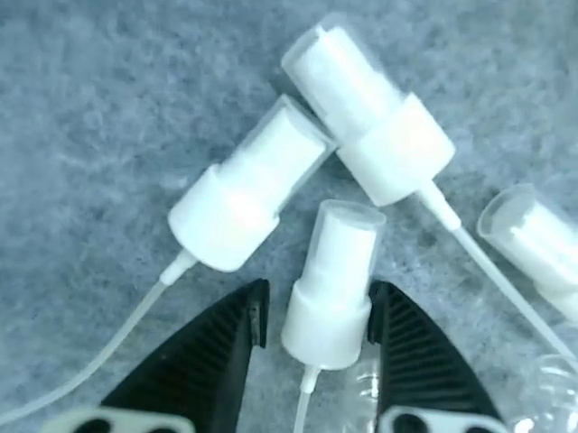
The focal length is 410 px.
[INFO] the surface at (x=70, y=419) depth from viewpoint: 7 centimetres.
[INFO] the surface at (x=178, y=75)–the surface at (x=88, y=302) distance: 7 centimetres.
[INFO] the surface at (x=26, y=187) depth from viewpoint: 11 centimetres.
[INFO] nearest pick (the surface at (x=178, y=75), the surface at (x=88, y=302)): The surface at (x=178, y=75).
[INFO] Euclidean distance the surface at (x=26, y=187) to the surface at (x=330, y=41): 9 centimetres.
